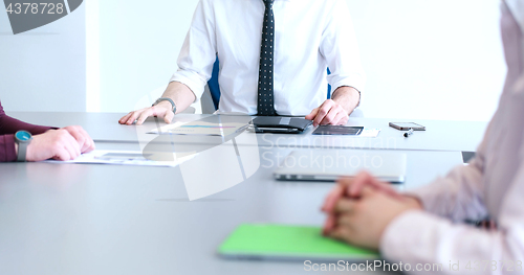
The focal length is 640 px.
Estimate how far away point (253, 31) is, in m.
2.571
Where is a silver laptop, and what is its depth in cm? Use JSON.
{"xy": [342, 165], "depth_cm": 126.9}
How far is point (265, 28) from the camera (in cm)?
245.1
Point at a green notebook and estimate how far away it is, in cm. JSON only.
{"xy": [287, 245], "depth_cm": 88.8}
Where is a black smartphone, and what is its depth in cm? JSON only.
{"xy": [407, 125], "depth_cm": 194.8}
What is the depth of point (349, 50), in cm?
255.7
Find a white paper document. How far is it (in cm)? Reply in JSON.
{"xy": [129, 158], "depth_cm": 138.5}
